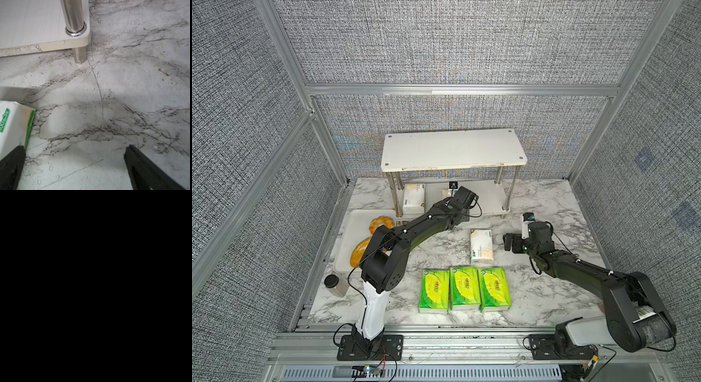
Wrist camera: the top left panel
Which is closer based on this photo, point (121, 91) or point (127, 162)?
point (127, 162)

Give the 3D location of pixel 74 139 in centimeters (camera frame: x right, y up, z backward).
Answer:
(-3.2, -6.4, -16.1)

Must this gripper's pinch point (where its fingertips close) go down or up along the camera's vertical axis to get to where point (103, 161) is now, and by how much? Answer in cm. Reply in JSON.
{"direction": "down", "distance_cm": 3.7}

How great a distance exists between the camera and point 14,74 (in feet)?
0.653

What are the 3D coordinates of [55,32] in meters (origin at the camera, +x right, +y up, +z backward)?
(-0.059, 0.088, -0.148)

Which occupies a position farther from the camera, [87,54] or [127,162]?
[87,54]

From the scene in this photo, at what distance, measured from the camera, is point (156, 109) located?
0.179 m

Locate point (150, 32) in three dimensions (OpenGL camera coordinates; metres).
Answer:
(0.105, 0.113, -0.229)

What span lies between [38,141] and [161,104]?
7.76 inches

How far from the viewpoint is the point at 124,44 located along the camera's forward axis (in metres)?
0.221

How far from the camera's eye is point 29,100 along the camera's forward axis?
18.0cm

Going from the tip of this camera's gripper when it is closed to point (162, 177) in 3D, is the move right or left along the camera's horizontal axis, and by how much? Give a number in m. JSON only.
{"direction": "right", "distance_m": 0.057}

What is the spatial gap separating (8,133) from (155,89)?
0.724 feet

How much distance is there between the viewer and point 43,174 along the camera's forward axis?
14.4cm

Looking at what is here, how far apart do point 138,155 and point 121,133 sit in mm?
76

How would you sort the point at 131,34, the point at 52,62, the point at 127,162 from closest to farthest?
1. the point at 127,162
2. the point at 52,62
3. the point at 131,34

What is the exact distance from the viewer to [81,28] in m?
0.144

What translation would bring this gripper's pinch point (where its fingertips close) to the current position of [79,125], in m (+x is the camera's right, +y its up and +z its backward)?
(-0.007, 0.003, -0.074)

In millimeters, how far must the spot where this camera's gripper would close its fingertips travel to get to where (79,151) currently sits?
68

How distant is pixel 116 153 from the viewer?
6.19 inches

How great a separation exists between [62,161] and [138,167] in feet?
0.348

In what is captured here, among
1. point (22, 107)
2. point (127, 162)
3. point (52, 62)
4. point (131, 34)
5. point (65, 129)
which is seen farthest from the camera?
point (131, 34)

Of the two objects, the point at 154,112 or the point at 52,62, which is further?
the point at 52,62

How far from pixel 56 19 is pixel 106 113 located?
0.519ft

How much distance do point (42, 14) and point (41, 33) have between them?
0.041m

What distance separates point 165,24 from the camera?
23.5 centimetres

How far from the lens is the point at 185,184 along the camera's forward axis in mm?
150
